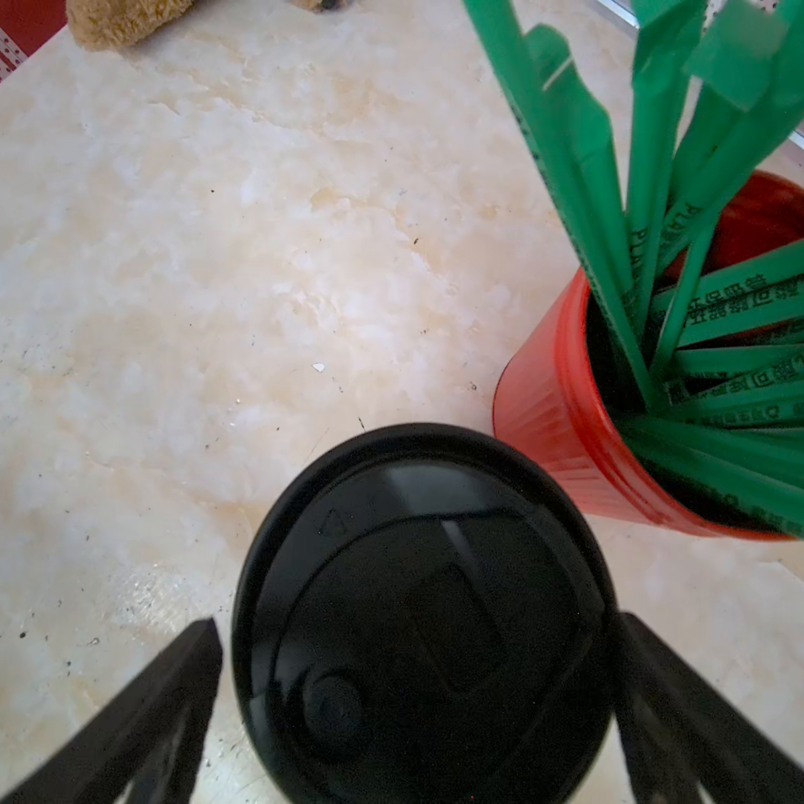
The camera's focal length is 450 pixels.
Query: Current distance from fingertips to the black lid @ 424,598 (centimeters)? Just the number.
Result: 1.3
